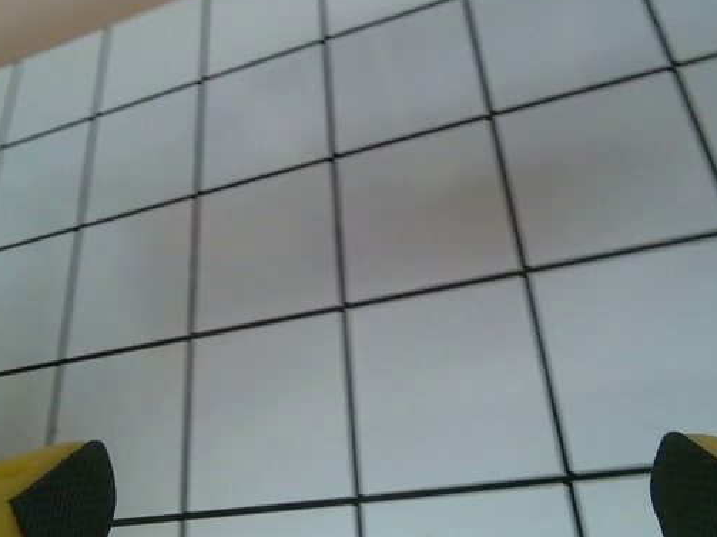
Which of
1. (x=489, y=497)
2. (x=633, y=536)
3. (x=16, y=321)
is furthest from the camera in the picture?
(x=16, y=321)

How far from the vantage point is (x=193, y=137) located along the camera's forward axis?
403 millimetres

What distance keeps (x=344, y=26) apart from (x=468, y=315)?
0.754 ft

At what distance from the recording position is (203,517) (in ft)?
0.992

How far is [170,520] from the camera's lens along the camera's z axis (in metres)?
0.307

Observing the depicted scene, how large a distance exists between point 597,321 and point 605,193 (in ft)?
0.226

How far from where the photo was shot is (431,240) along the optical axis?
31.2 cm

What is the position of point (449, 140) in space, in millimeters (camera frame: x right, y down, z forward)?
(54, -76, 331)

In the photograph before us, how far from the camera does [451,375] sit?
0.925 feet

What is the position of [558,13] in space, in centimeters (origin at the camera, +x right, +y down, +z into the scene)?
(12.2, -15.6, 33.7)

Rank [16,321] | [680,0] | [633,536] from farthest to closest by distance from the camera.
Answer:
1. [16,321]
2. [680,0]
3. [633,536]

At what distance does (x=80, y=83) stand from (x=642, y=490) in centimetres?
49.3

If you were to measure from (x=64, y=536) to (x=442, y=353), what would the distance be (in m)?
0.222

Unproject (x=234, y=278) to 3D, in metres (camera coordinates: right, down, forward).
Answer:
(-0.076, 0.006, 0.348)

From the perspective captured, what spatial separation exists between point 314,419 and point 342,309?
0.062 m

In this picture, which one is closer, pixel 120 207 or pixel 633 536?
pixel 633 536

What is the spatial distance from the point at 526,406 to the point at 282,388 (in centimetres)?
12.9

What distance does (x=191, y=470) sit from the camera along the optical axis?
12.27 inches

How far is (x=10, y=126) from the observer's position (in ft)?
1.586

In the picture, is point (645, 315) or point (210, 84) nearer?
point (645, 315)

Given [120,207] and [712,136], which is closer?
[712,136]

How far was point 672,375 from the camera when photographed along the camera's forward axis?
0.815 ft

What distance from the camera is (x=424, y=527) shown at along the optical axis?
10.30 inches
